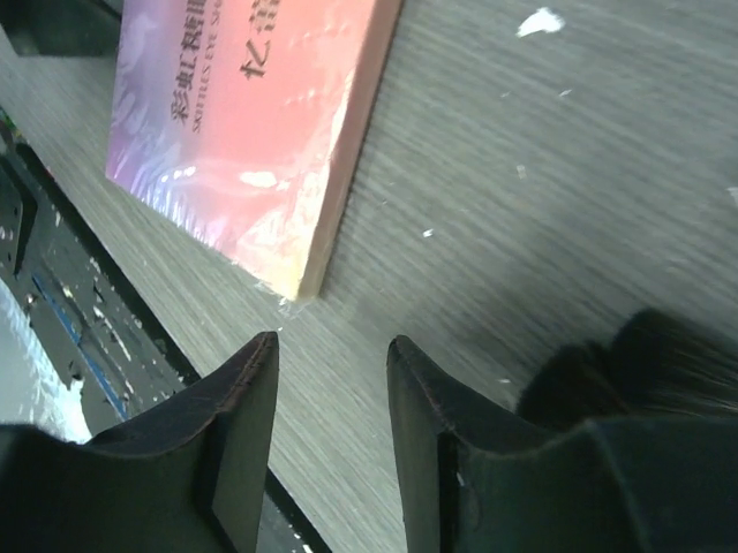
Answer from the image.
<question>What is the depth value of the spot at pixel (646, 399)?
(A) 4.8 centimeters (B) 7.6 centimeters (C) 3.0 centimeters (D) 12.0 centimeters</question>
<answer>(D) 12.0 centimeters</answer>
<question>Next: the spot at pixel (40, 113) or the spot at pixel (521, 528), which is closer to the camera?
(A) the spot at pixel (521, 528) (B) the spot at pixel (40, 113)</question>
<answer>(A) the spot at pixel (521, 528)</answer>
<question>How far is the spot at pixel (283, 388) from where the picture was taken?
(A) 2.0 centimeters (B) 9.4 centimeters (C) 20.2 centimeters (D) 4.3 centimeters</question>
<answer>(C) 20.2 centimeters</answer>
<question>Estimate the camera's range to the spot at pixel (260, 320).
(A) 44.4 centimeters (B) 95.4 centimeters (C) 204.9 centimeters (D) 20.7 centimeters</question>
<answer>(D) 20.7 centimeters</answer>
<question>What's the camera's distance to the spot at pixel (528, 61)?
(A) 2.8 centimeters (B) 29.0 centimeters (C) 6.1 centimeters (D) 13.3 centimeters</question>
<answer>(D) 13.3 centimeters</answer>
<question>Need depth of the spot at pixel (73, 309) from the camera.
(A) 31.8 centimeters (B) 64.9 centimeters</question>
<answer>(A) 31.8 centimeters</answer>
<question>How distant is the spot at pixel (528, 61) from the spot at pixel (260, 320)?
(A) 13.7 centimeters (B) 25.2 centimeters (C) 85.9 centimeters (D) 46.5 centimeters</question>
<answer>(A) 13.7 centimeters</answer>
